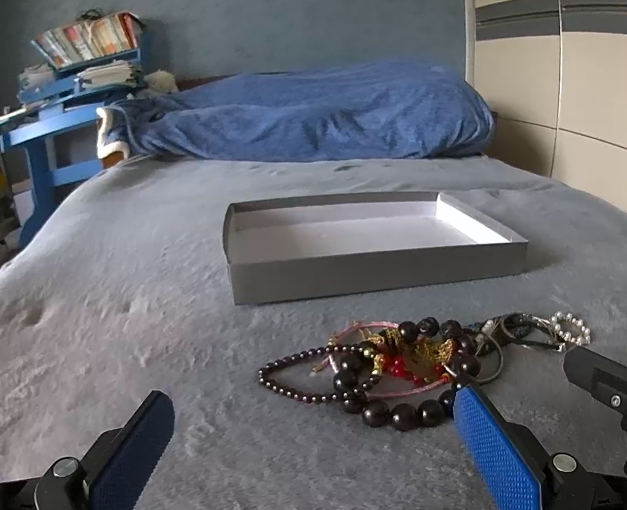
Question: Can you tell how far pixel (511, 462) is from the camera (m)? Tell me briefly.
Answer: About 0.06 m from the camera.

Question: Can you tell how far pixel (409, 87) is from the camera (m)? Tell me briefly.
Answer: About 1.15 m from the camera.

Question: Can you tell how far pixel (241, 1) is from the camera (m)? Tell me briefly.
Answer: About 1.53 m from the camera.

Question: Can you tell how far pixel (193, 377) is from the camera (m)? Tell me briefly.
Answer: About 0.20 m from the camera.

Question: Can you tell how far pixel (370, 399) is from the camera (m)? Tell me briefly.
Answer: About 0.18 m from the camera.

